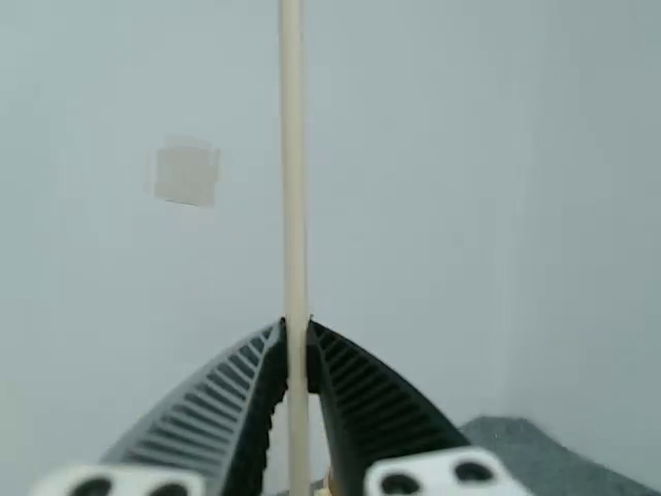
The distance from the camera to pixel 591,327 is 596 millimetres.
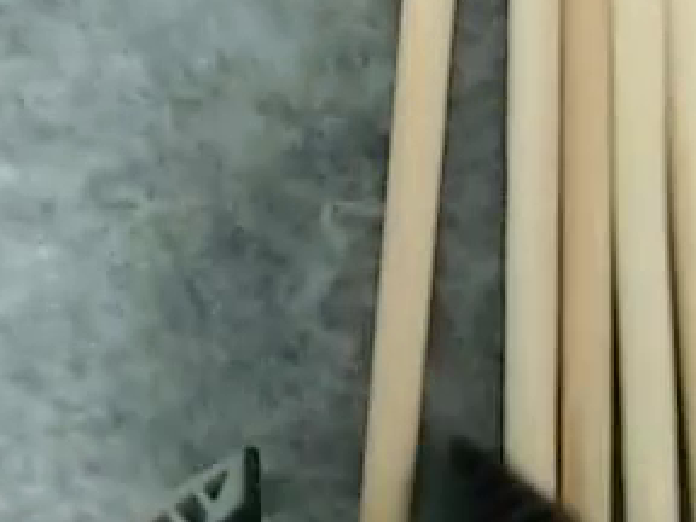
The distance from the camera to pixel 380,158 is 125 millimetres.
